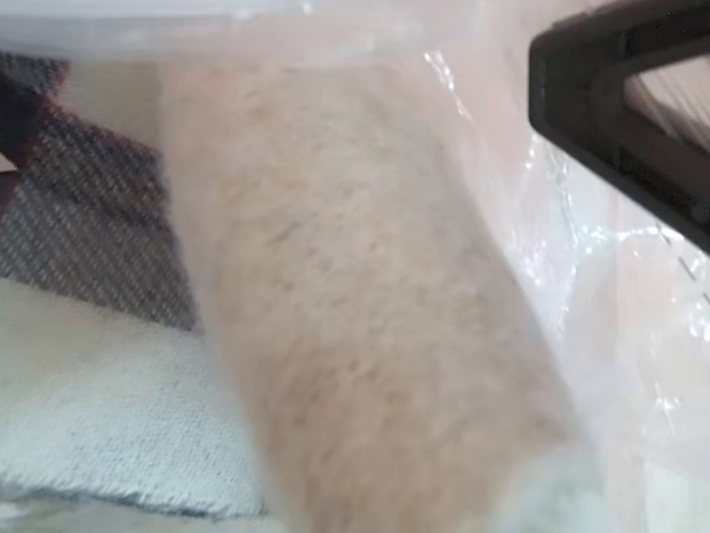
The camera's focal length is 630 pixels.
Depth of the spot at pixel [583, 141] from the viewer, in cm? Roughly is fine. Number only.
9

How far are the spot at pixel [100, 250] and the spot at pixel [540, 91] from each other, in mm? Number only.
129

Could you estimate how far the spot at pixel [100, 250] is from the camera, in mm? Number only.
180

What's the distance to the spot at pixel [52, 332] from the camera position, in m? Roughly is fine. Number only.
0.17

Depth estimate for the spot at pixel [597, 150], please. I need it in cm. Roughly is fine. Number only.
9

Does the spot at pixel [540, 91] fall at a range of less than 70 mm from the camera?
No.

